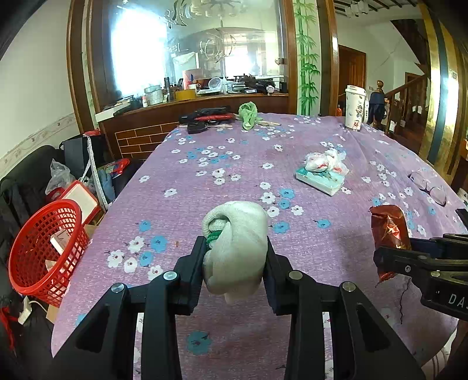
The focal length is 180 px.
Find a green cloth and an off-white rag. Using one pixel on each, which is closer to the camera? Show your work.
Green cloth: at (247, 110), depth: about 60.7 cm
Off-white rag: at (234, 259), depth: about 8.2 cm
Depths: 8.2 < 60.7
Closer: off-white rag
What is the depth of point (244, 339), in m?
0.115
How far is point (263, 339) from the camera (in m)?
0.114
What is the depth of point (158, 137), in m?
0.935
